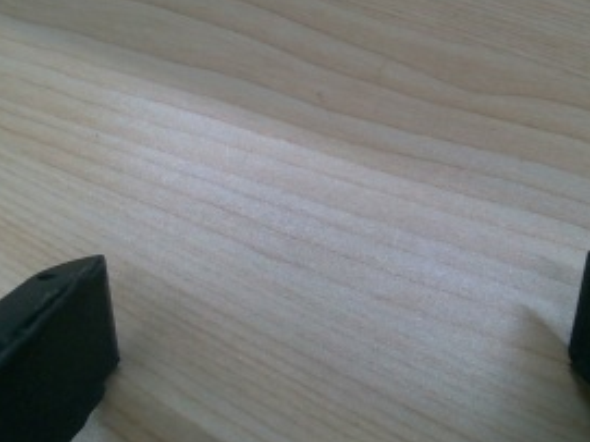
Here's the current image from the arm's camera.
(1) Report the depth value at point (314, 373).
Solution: 0.101 metres
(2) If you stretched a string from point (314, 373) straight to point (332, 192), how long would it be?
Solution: 0.045 metres
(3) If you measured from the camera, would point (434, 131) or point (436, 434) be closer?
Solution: point (436, 434)
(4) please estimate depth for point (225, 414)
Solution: 0.097 metres
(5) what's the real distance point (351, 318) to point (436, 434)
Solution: 0.029 metres
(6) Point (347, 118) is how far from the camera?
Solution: 0.132 metres
